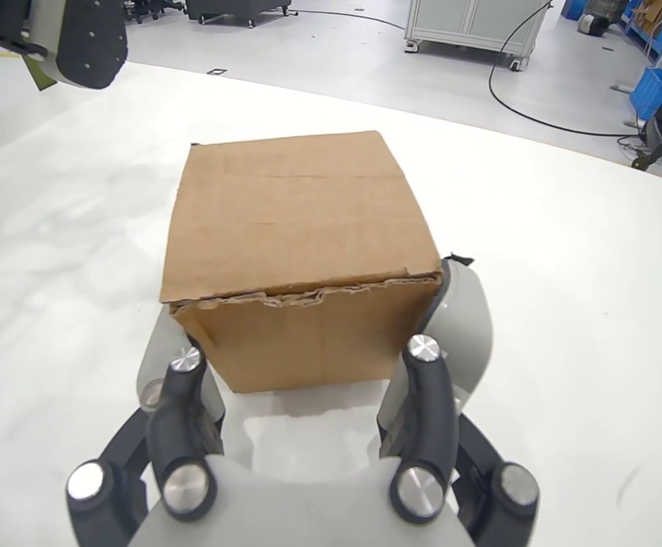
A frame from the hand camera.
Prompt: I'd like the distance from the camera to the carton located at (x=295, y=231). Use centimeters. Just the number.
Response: 9.8

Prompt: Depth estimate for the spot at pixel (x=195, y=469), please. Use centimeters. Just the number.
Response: 5.7

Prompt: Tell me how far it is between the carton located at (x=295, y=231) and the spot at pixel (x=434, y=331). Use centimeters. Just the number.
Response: 5.0

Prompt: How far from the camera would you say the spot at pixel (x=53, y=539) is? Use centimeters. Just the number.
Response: 10.9

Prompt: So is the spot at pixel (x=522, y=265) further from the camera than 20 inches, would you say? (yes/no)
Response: No.

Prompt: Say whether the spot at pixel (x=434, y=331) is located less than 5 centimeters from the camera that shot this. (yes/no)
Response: No.

